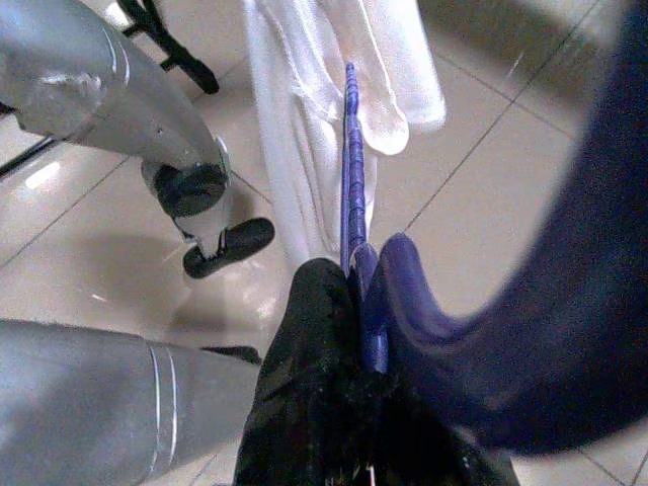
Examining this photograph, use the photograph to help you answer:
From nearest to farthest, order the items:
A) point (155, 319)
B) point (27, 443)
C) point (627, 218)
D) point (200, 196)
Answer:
point (627, 218), point (27, 443), point (200, 196), point (155, 319)

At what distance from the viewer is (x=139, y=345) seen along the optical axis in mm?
246

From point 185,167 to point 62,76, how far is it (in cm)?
18.4

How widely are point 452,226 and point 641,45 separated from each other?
780 mm

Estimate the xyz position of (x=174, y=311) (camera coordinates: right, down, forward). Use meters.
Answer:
(-0.283, 0.138, 0.761)

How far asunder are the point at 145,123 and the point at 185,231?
214mm

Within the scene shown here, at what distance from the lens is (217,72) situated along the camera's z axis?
97.5cm

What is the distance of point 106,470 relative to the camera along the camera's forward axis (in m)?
0.20

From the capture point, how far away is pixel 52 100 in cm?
28.5

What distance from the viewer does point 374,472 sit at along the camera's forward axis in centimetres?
6.5

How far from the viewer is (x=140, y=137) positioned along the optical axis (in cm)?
36.8

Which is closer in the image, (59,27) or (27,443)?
(27,443)

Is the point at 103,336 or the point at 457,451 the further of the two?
the point at 103,336

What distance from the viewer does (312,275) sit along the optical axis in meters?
0.08

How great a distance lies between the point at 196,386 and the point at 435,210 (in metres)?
0.65

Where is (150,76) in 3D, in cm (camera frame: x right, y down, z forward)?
(-15.0, -13.9, 34.7)

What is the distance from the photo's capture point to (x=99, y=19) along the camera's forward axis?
0.31 meters

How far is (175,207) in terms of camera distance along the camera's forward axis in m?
0.47

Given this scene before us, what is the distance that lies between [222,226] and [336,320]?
535mm

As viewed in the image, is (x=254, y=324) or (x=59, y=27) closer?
(x=59, y=27)

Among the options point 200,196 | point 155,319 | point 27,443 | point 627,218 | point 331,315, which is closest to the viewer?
point 627,218

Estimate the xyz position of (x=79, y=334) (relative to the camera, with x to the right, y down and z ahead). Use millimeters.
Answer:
(-132, 52, 216)

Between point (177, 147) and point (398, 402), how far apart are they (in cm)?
40.8
